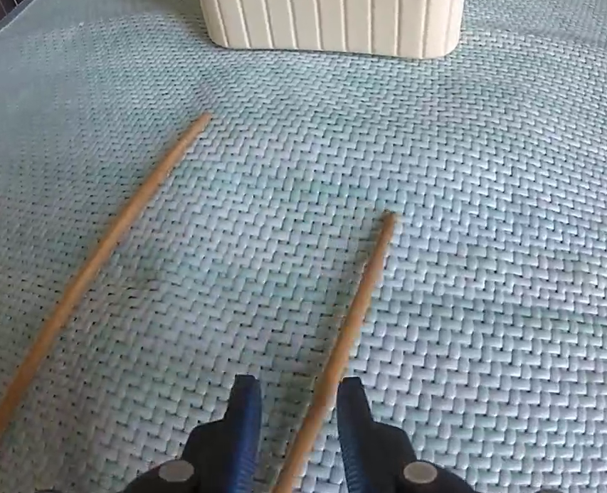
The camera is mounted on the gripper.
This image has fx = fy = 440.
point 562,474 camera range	11.5 cm
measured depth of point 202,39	27.7 cm
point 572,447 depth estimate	11.9 cm
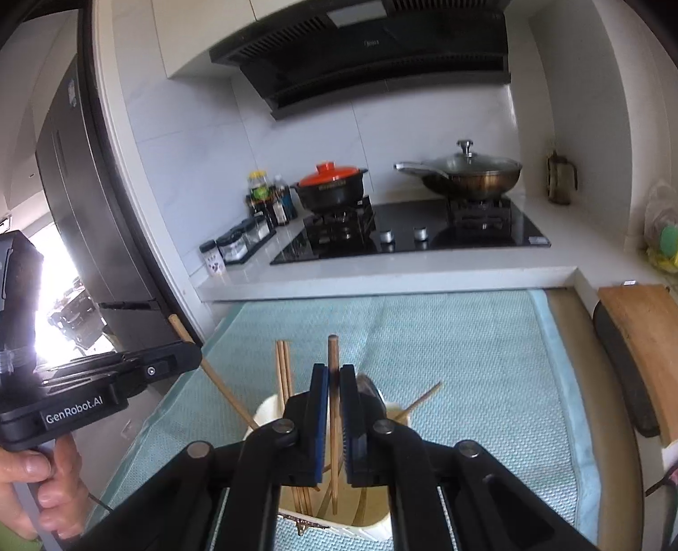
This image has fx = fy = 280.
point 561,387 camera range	29.1 cm
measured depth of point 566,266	43.7 cm
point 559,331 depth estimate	37.8 cm
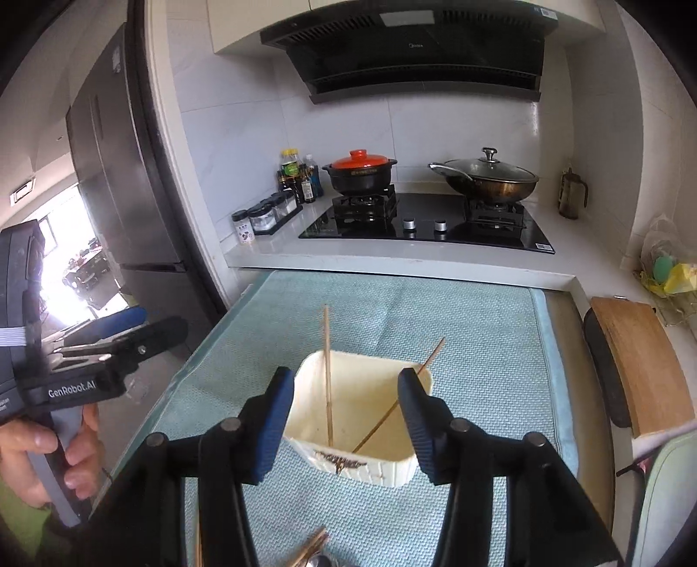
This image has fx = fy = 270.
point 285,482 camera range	32.1 cm
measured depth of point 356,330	54.7 cm
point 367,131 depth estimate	95.3 cm
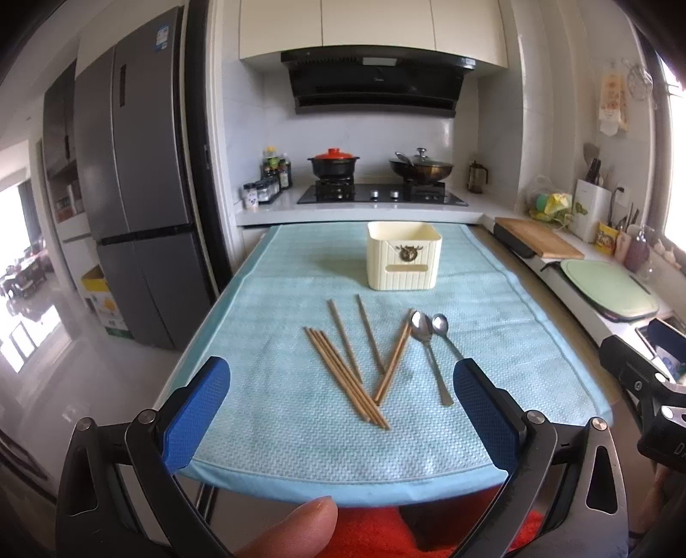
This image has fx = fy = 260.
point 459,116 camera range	122.8 cm
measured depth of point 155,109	71.1 cm
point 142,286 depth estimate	116.8 cm
